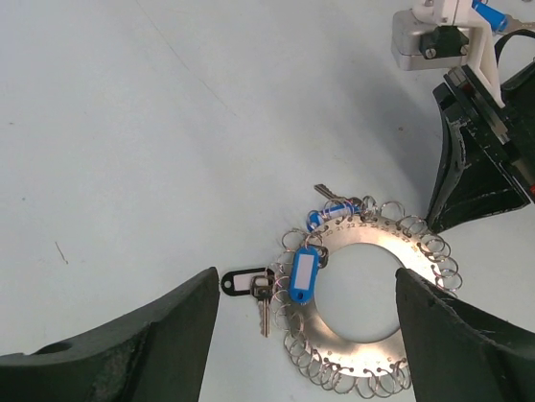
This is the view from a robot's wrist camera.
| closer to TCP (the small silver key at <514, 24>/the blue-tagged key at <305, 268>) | The blue-tagged key |
